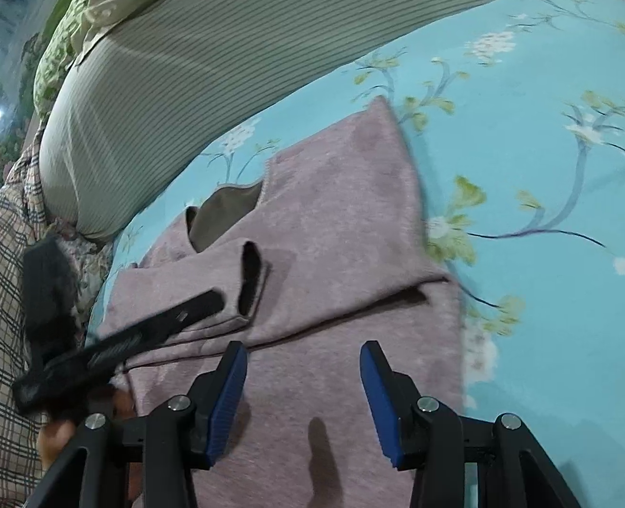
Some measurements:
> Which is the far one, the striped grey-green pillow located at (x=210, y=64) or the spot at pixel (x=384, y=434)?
striped grey-green pillow located at (x=210, y=64)
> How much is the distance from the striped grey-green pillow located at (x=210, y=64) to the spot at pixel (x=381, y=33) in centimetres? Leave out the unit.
27.0
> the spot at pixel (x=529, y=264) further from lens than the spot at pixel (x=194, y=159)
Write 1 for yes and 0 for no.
0
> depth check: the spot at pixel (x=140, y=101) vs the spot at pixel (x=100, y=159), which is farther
spot at pixel (x=100, y=159)
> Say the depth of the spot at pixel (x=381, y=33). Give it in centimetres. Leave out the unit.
34.4
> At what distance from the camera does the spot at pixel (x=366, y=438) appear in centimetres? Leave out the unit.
13.7
